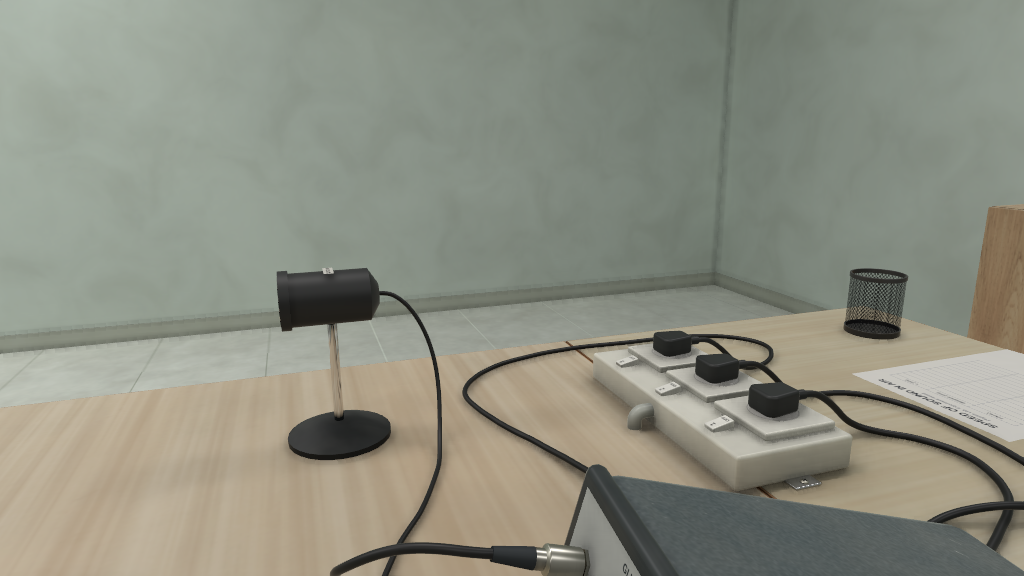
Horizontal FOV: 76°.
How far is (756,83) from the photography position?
441.3 centimetres

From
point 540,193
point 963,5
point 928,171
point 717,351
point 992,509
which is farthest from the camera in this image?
point 540,193

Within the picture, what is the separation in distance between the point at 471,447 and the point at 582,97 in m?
3.986

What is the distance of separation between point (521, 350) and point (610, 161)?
3.740 m

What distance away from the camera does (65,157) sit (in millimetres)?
3507

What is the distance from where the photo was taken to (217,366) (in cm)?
338.3

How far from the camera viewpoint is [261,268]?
155.72 inches

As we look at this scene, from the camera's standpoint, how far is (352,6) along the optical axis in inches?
149.32

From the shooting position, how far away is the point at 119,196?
362.9cm

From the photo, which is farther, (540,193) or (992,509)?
(540,193)

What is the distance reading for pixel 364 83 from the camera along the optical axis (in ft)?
12.820

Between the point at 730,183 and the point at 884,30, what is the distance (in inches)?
58.80

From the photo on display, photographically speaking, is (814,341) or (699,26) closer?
(814,341)

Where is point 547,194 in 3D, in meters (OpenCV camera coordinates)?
(0.242, -0.639, 4.441)

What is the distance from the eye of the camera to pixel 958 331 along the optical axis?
3198 millimetres

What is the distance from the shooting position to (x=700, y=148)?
4742 mm

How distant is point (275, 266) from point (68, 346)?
1208 mm

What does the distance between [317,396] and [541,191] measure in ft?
12.175

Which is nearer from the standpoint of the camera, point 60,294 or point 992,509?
point 992,509

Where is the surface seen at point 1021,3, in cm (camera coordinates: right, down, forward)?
(219.7, -122.7, 280.4)

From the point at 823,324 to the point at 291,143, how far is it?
134.99 inches

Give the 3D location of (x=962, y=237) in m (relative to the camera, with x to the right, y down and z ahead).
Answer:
(2.175, -0.244, 3.139)

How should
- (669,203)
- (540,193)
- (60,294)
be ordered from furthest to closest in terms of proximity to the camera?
(669,203), (540,193), (60,294)
